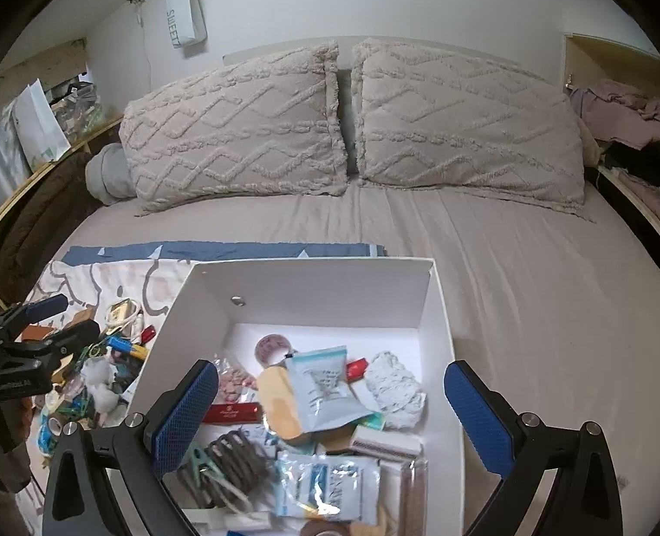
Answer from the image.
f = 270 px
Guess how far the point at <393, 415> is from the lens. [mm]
214 mm
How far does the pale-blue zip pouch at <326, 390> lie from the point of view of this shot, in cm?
23.7 cm
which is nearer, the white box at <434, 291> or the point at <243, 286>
The white box at <434, 291>
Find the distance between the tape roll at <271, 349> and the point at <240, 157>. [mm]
497 mm
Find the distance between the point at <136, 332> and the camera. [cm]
33.2 cm
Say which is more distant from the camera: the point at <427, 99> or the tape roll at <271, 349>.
The point at <427, 99>
